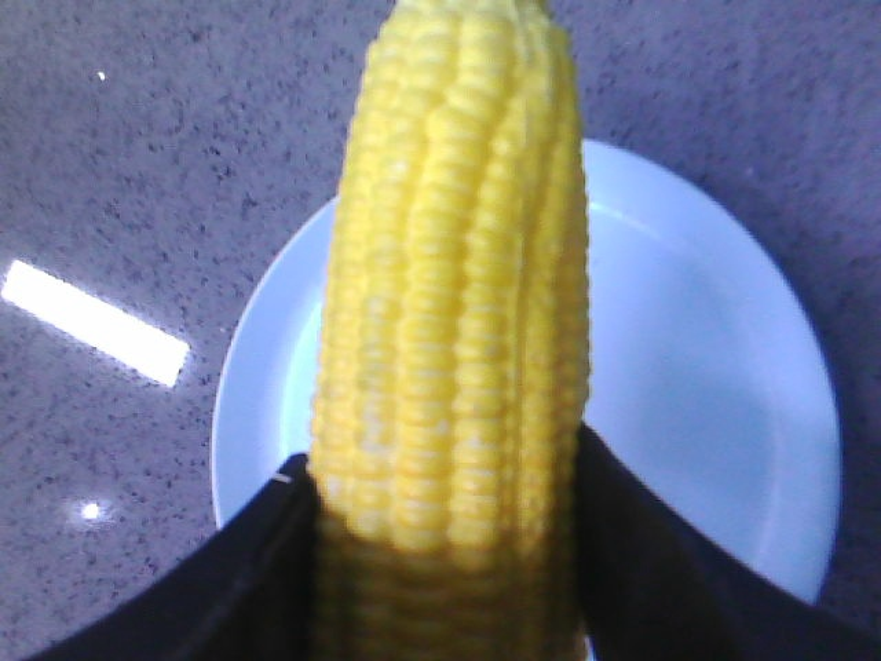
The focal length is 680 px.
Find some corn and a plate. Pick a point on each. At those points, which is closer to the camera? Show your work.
Corn: pixel (450, 393), depth ≈ 9.4 cm
Plate: pixel (710, 400), depth ≈ 19.1 cm
Compare the depths: 9.4 < 19.1
Closer: corn
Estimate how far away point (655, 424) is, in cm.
19.7
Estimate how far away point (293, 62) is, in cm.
28.4
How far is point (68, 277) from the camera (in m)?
0.304
